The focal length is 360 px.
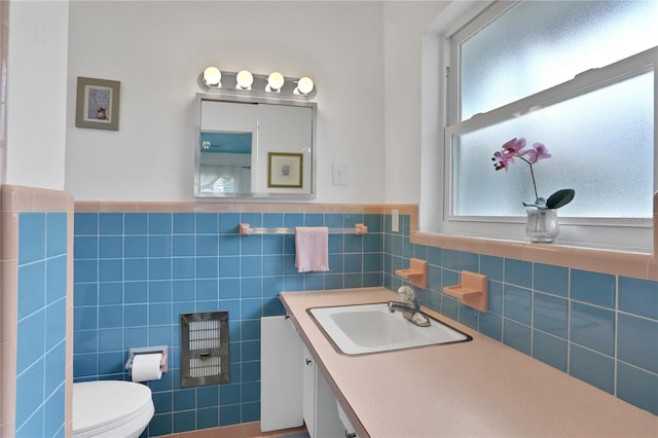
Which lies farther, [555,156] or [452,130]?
[452,130]

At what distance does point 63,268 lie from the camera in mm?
823

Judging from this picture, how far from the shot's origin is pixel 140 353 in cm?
176

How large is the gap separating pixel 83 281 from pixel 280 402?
1.17 metres

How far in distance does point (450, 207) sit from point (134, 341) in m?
1.67

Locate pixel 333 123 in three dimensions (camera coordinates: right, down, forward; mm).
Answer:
(26, -540, 2027)

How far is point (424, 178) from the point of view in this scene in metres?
1.71

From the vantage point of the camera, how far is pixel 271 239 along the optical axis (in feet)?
6.32

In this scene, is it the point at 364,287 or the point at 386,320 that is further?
the point at 364,287

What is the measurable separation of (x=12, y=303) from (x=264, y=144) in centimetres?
144

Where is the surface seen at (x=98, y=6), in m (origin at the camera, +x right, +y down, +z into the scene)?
(-1.11, -1.02, 1.72)

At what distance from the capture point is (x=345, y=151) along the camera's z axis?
205cm

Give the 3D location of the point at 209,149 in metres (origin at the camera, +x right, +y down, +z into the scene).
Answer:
(-0.62, -0.36, 1.83)

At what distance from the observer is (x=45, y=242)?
73cm

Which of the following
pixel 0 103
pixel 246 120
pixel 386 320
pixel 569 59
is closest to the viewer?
pixel 0 103

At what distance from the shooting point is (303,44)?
199 cm

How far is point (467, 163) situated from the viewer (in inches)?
61.9

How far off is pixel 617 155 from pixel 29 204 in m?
1.39

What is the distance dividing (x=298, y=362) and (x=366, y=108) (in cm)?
148

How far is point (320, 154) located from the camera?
2.01m

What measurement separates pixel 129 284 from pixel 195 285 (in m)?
0.31

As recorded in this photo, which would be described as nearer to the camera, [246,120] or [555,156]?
[555,156]

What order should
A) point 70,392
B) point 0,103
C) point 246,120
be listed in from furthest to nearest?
point 246,120
point 70,392
point 0,103
